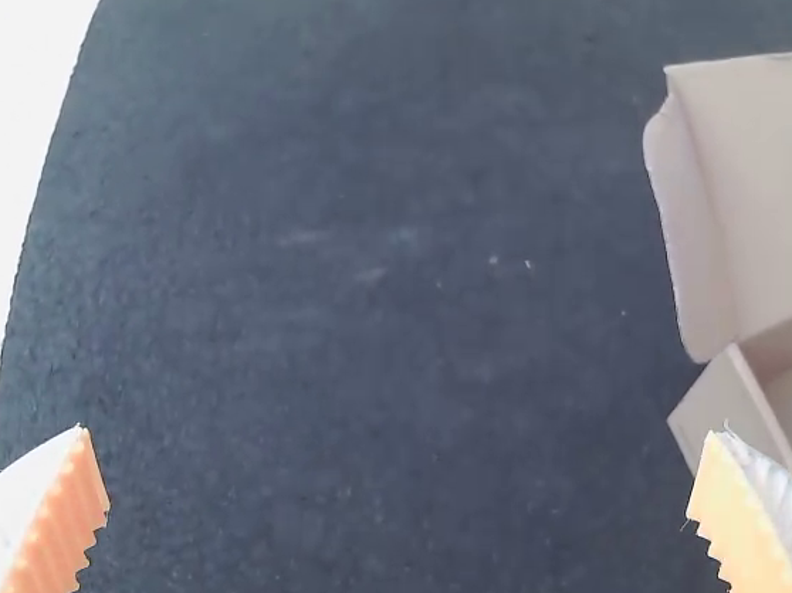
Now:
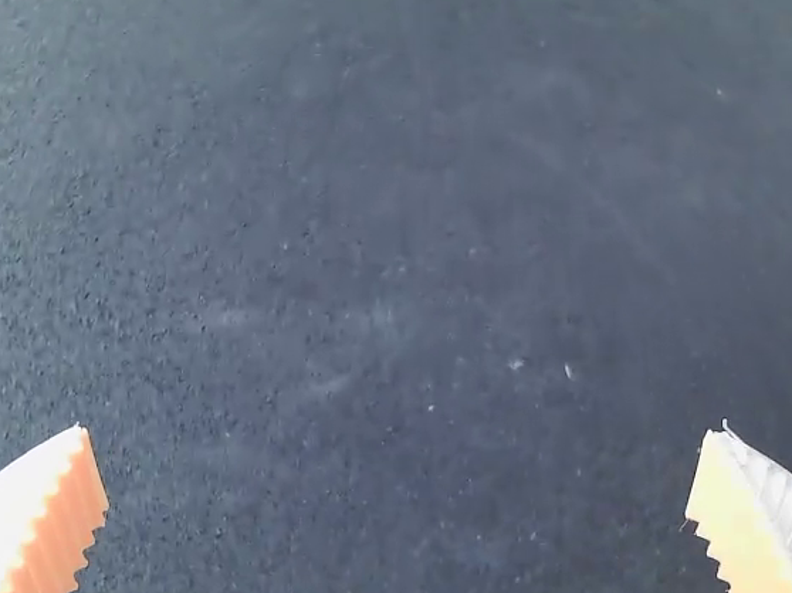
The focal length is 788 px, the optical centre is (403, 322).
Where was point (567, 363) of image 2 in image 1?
[528, 260]
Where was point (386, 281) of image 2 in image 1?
[408, 215]
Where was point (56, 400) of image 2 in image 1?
[186, 289]
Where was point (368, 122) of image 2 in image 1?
[392, 125]
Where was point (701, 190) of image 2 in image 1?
[620, 160]
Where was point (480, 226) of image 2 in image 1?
[467, 183]
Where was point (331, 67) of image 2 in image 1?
[365, 92]
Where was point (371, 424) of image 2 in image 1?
[401, 295]
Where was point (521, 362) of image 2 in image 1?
[497, 259]
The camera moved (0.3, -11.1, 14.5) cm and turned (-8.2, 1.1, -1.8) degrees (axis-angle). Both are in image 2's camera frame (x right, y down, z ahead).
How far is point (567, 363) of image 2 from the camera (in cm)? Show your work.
Match in image 1: (528, 260)
Lens distortion: small
Corrected for the turn = (528, 260) rotated by (8.2, -1.1, 1.8) degrees = (519, 149)
Shift in y = 149 - 363 = -214 px
Pixels from centre = 149 - 322 = -173 px
Depth = (focal length · move down - pixels from centre · move ahead) / shift = (788 · (-11.1) - (-173) · 14.5) / (-214) = (-8746.8 - (-2508.5)) / (-214) = -6238.3 / (-214) = 29.2 cm
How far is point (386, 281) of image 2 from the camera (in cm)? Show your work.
Match in image 1: (408, 215)
Lens distortion: small
Corrected for the turn = (408, 215) rotated by (8.2, -1.1, 1.8) degrees = (398, 97)
Shift in y = 97 - 281 = -184 px
Pixels from centre = 97 - 322 = -225 px
Depth = (focal length · move down - pixels from centre · move ahead) / shift = (788 · (-11.1) - (-225) · 14.5) / (-184) = (-8746.8 - (-3262.5)) / (-184) = -5484.3 / (-184) = 29.8 cm
